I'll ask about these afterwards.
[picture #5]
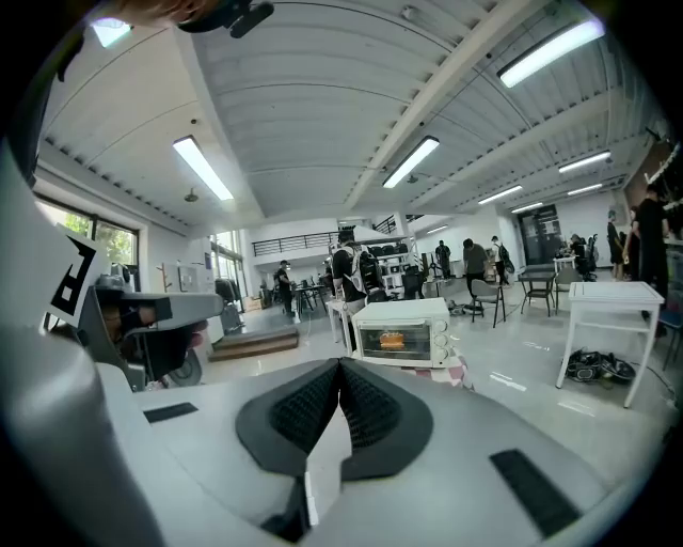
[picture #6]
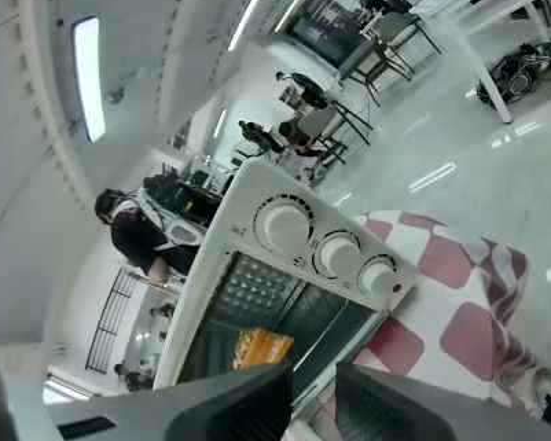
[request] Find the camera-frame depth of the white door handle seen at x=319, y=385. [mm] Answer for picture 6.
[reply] 266 millimetres.
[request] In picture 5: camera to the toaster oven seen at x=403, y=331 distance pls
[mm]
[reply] 643 millimetres.
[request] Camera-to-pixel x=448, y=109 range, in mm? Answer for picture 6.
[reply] 1328 millimetres.
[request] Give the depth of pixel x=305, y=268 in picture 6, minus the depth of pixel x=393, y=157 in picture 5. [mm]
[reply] -1948 millimetres.
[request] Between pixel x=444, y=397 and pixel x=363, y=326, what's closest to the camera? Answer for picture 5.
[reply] Pixel x=444, y=397.
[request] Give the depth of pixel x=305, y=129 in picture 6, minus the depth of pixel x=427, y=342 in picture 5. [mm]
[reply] 1769 millimetres.
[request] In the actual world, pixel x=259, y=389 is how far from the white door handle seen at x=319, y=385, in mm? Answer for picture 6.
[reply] 293 millimetres.
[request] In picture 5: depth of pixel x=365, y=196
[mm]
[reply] 3413 millimetres.
